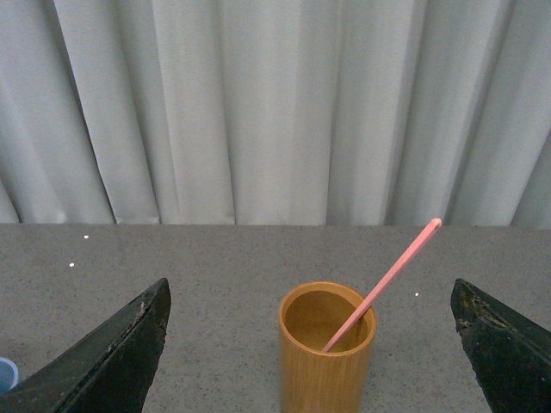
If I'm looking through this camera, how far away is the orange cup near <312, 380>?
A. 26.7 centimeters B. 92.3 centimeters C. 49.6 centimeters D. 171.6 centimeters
A. 26.7 centimeters
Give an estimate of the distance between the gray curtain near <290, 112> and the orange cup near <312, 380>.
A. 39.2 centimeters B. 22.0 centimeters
A. 39.2 centimeters
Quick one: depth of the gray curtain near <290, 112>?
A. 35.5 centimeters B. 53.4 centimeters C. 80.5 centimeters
B. 53.4 centimeters
